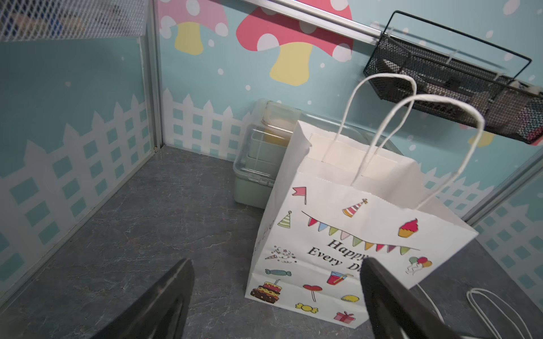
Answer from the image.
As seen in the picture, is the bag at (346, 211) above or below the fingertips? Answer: In the picture, the bag at (346, 211) is above the fingertips.
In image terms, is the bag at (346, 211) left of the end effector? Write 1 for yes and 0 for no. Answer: 0
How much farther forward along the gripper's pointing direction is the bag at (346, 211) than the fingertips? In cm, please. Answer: I'd say 9.5 centimeters.
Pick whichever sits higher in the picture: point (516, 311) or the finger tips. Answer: In the picture, the finger tips appear higher than point (516, 311).
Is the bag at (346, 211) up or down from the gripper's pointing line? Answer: Move the gripper down.
